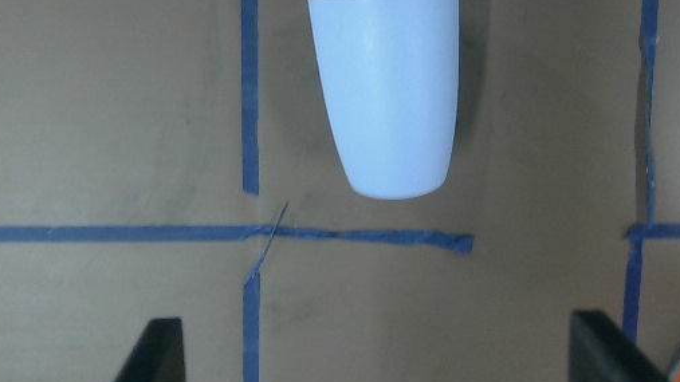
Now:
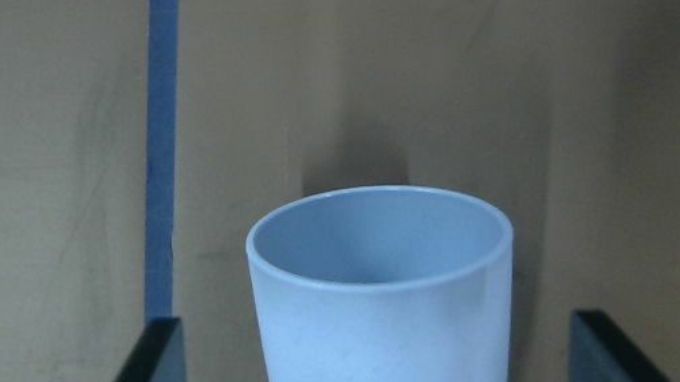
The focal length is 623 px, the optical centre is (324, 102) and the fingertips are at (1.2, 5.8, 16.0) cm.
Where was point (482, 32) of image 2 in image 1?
out of view
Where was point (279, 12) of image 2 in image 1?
out of view
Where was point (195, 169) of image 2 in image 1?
out of view
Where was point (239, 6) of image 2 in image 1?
out of view
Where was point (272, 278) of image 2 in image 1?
[326, 6]
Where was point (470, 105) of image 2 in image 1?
out of view
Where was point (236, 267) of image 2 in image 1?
[298, 39]
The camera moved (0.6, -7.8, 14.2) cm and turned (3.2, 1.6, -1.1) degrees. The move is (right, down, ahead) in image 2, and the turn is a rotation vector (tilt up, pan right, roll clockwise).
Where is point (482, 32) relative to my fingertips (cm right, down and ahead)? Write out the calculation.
Match in image 1: out of view, so can't triangulate
Depth ~ 22.4 cm
Right of the camera = (x - centre x) * depth / focal length = (482 - 324) * 22.4 / 623 = 5.7 cm
Down from the camera = (y - centre y) * depth / focal length = (32 - 102) * 22.4 / 623 = -2.5 cm
Offset = (right, down, depth) - fingertips = (5.7, -2.5, 22.4) - (1.2, 5.8, 16.0) = (4.5, -8.3, 6.4) cm
If I closed now, would that point be between the fingertips? no
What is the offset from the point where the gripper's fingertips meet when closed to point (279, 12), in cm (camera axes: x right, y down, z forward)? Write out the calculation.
Match in image 1: out of view, so can't triangulate
Depth ~ 22.0 cm
Right of the camera = (x - centre x) * depth / focal length = (279 - 324) * 22.0 / 623 = -1.6 cm
Down from the camera = (y - centre y) * depth / focal length = (12 - 102) * 22.0 / 623 = -3.2 cm
Offset = (right, down, depth) - fingertips = (-1.6, -3.2, 22.0) - (1.2, 5.8, 16.0) = (-2.8, -9.0, 6.0) cm
If I closed now, would that point be between the fingertips? no
